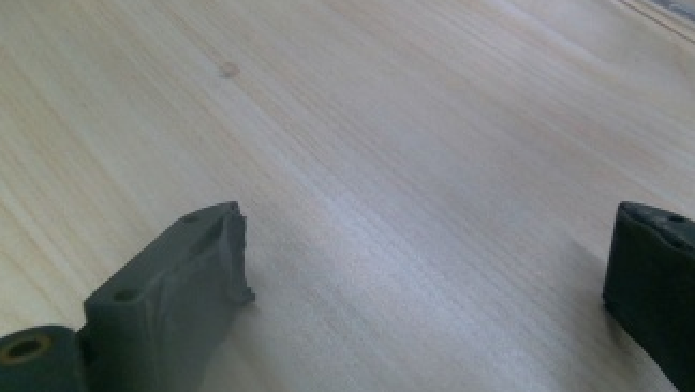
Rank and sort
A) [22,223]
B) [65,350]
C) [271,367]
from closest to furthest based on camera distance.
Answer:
[65,350], [271,367], [22,223]

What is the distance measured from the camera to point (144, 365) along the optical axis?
0.209ft

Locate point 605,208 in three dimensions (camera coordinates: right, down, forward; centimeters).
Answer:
(6.3, 0.3, 10.8)

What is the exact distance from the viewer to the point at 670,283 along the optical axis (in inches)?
2.68

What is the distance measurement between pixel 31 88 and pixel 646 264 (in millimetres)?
162

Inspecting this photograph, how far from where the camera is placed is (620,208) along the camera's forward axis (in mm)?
80

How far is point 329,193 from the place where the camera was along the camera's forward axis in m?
0.117

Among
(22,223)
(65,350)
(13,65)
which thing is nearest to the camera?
(65,350)

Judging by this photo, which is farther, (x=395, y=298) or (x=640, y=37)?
(x=640, y=37)

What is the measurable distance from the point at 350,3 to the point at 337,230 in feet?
0.264

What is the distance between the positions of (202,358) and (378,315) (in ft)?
0.125

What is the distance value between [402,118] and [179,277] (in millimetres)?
76

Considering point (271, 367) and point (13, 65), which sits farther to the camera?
point (13, 65)

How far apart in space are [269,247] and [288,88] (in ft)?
0.159

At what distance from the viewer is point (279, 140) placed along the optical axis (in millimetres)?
126

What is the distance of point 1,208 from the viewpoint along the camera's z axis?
0.122 metres

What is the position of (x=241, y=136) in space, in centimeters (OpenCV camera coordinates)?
(-2.8, -1.6, 12.7)

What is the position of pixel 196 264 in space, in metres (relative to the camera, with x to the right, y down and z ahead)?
(-0.023, 0.011, 0.074)

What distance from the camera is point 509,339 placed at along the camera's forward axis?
0.313 feet

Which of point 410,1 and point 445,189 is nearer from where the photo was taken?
point 445,189

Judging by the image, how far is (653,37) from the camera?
13.4cm

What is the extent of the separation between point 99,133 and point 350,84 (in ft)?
0.228

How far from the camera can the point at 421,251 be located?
0.350 ft
